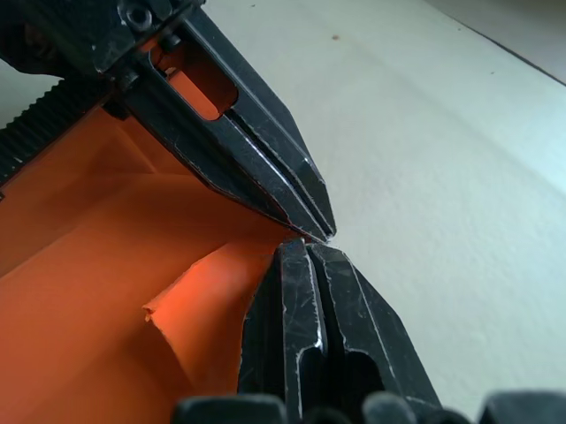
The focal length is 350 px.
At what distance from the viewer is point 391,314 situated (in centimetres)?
6.8

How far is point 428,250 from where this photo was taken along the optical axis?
113 millimetres

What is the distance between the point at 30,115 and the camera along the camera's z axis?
9.2 cm

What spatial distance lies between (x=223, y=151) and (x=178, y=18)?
0.112 feet

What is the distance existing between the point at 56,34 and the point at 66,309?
0.073 m

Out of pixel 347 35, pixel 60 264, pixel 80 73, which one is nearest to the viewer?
pixel 80 73

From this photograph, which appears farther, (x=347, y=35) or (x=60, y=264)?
(x=347, y=35)

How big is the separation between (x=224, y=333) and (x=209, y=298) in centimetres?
1.1

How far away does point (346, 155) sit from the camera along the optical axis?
13.3cm

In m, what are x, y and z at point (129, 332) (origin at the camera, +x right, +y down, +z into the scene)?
(-0.043, 0.034, 0.096)

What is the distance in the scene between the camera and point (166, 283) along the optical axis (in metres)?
0.103

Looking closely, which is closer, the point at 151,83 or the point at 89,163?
the point at 151,83

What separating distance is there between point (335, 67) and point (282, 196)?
94 mm

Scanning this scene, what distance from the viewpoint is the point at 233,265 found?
10.3 centimetres

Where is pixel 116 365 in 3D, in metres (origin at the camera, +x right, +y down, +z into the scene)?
(-0.045, 0.042, 0.092)

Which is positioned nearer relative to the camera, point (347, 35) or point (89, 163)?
point (89, 163)

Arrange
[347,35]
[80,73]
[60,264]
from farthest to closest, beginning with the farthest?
1. [347,35]
2. [60,264]
3. [80,73]

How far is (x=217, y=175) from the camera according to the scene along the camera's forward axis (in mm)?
96

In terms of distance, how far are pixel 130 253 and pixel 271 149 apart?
0.055 meters

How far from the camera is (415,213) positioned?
12.0 cm

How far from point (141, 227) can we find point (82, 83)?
1.79 inches

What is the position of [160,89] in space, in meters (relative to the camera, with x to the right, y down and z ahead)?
(-0.032, -0.032, 0.090)

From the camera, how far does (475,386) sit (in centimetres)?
9.0
